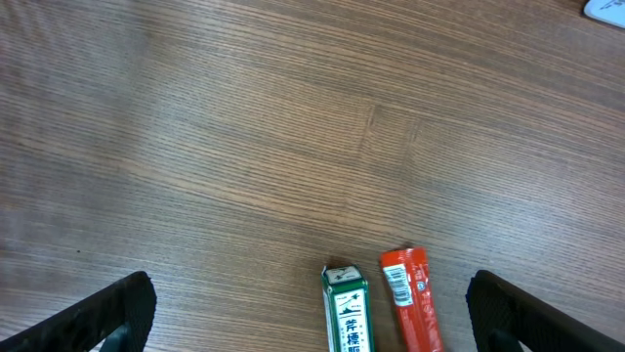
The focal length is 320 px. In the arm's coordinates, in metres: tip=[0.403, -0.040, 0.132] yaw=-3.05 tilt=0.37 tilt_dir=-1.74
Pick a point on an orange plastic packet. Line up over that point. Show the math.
Orange plastic packet: pixel (404, 263)
Spot straight below the gripper: (292, 203)
Offset right in the picture ≈ 0.088 m
Offset up in the picture ≈ -0.048 m
Picture right, in the arm's axes = (cos(yaw), sin(yaw)) = (cos(-3.05), sin(-3.05)) = (-0.996, -0.091)
Picture up, in the arm's axes = (-sin(yaw), cos(yaw)) = (0.091, -0.996)
Move = offset right · picture right + offset up · picture up = 0.088 · (-0.996, -0.091) + (-0.048) · (0.091, -0.996) = (-0.092, 0.040) m
Goal = tip + move = (0.403, -0.040) + (-0.092, 0.040) = (0.311, 0.000) m
Distance to move = √((-0.092)² + 0.040²) = 0.100 m
Lined up already (within 0.02 m)? 0.100 ≥ 0.02, so no
